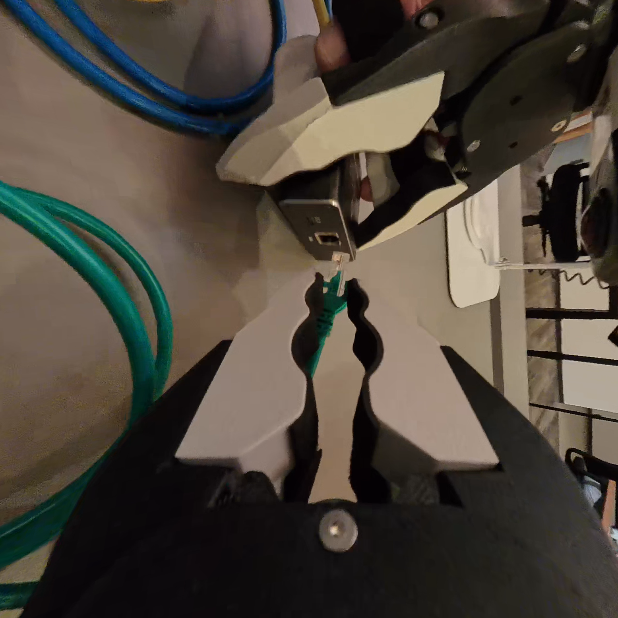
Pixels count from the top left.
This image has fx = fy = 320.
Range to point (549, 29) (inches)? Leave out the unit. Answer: 4.0
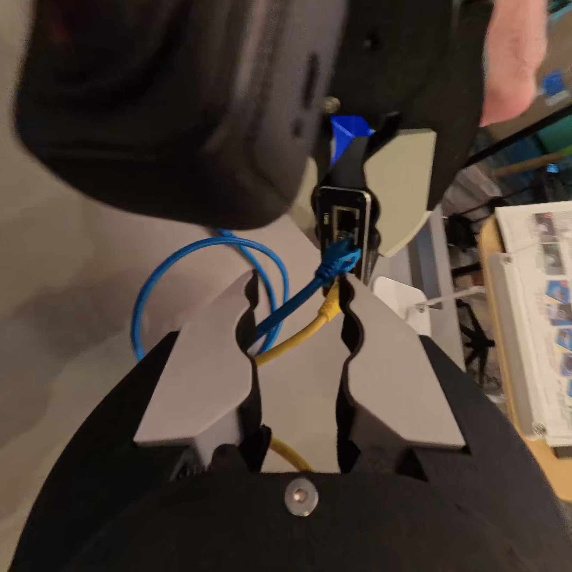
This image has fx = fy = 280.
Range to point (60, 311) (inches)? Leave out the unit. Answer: 8.5
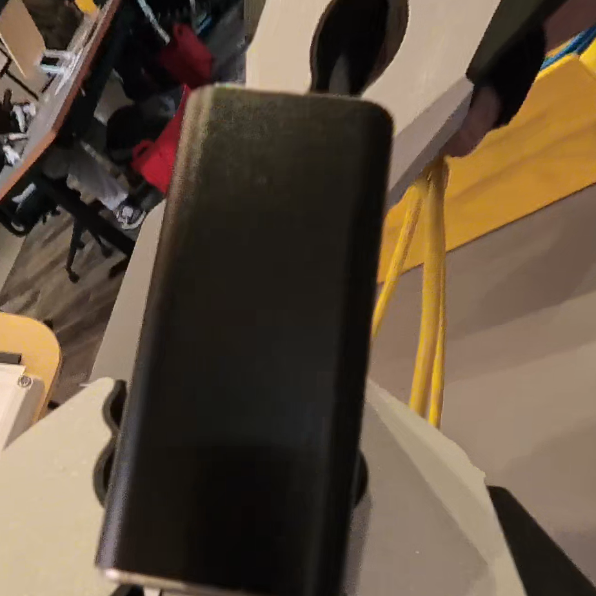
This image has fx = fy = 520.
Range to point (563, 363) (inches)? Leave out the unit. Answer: 13.2
